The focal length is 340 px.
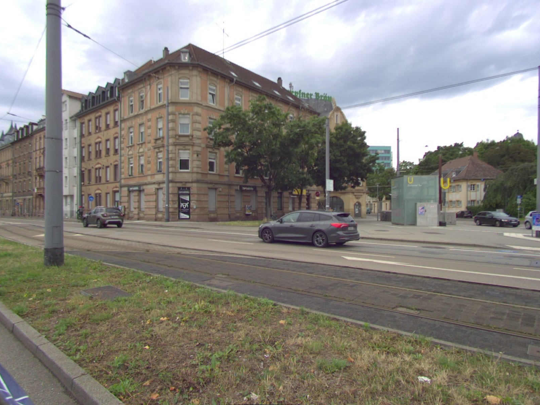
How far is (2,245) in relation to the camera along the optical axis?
12.3 metres

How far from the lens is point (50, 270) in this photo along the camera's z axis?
24.2ft

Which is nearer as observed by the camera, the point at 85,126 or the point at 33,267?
the point at 33,267

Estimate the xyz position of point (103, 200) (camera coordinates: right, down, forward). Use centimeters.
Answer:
(-2127, -28, 4249)

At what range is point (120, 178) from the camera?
1562 inches

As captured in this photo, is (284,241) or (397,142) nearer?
(284,241)

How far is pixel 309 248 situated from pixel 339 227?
1.36m

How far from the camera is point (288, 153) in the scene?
28.9 metres

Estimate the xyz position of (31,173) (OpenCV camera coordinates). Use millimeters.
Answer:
(-44099, -5262, 60983)

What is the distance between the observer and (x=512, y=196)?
2249 inches

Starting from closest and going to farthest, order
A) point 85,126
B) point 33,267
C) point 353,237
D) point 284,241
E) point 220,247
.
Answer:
point 33,267 < point 353,237 < point 220,247 < point 284,241 < point 85,126

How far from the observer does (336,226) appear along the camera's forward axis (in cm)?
1274

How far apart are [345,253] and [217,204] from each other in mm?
25474

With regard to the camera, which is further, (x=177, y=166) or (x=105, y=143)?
(x=105, y=143)

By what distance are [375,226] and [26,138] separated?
70114 millimetres

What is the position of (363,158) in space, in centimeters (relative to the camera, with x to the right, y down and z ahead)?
(1040, -478, 3781)

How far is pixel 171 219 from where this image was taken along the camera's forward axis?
32893 mm

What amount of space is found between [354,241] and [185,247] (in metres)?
6.37

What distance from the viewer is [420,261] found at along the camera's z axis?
382 inches

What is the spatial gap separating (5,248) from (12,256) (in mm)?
2396

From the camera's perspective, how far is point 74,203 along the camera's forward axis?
4808 cm

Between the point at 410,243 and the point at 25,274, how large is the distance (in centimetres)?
1450

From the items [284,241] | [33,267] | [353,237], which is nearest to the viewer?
[33,267]
